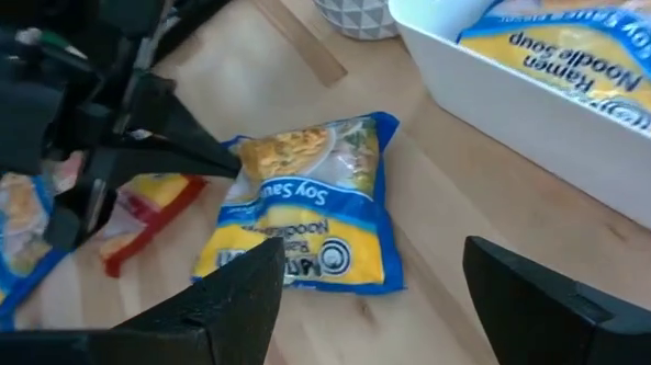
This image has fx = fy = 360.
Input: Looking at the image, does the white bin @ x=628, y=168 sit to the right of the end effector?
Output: yes
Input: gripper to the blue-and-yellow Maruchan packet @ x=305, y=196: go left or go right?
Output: left
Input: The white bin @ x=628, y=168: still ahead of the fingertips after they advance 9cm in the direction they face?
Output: no
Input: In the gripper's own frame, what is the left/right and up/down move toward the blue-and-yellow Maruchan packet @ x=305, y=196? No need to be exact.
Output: left: 4cm and down: 2cm
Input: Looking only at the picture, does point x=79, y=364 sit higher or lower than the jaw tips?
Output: lower
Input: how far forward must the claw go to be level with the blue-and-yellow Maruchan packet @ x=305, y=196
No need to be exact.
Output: 11cm
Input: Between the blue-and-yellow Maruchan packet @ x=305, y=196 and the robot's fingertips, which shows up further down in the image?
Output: the robot's fingertips
